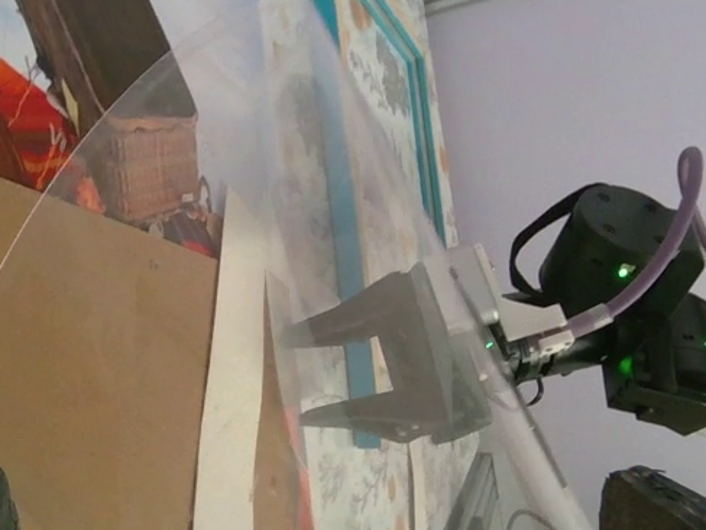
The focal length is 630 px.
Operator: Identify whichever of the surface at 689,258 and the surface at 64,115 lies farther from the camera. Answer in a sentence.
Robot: Between the surface at 689,258 and the surface at 64,115, the greater distance from the camera belongs to the surface at 689,258.
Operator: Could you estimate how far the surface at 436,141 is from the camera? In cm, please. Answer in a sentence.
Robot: The camera sees the surface at 436,141 at a depth of 92.3 cm.
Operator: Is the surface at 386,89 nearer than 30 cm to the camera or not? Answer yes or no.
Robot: No.
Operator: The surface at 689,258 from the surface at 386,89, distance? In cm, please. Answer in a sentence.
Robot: A straight line from the surface at 689,258 to the surface at 386,89 would be 41.6 cm long.
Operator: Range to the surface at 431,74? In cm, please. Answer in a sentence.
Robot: The depth of the surface at 431,74 is 96.8 cm.
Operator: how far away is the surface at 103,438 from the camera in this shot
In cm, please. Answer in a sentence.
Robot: From the viewpoint of this photo, the surface at 103,438 is 22.7 cm away.
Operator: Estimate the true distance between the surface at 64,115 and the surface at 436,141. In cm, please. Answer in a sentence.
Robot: The Euclidean distance from the surface at 64,115 to the surface at 436,141 measures 74.1 cm.
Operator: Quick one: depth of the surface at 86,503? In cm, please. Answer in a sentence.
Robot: The estimated depth of the surface at 86,503 from the camera is 21.3 cm.
